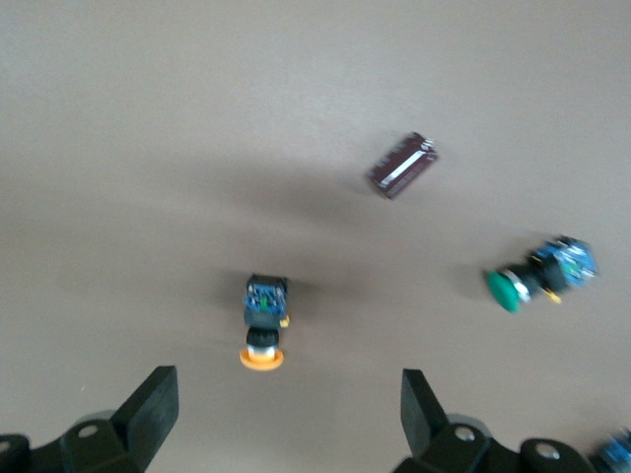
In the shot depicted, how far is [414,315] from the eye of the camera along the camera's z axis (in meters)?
0.355

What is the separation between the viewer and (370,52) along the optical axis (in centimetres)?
30.3

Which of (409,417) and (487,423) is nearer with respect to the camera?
(409,417)

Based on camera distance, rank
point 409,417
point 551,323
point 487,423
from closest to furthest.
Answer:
point 409,417 < point 551,323 < point 487,423

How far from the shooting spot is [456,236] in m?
0.336

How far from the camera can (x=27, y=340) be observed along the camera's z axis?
37.5 centimetres

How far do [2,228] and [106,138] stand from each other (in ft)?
0.443

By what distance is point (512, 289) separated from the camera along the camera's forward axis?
1.040 ft

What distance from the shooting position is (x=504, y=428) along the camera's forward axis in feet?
1.249

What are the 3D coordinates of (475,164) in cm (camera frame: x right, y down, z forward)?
(13.3, -6.2, 32.1)

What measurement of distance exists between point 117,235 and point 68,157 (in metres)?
0.078

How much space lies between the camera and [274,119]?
0.317 metres

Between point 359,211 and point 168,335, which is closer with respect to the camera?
point 359,211

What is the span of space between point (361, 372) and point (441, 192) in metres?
0.187

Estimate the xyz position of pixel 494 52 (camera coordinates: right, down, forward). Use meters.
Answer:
(0.140, -0.147, 0.300)

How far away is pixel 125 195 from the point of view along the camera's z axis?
33.7 cm

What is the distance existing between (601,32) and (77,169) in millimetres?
445

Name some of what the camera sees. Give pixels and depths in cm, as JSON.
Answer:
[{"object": "green-capped button", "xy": [537, 273], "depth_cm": 31.8}]
